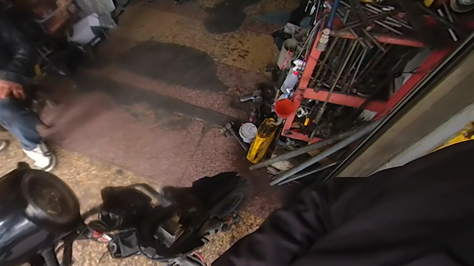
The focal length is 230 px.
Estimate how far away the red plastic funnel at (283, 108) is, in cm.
99.7
